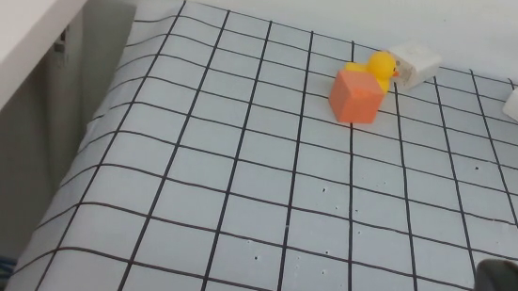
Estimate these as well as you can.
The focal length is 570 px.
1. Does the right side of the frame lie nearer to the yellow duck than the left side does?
yes
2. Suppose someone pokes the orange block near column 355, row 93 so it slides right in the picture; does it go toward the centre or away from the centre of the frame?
away from the centre
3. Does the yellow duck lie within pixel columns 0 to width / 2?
no
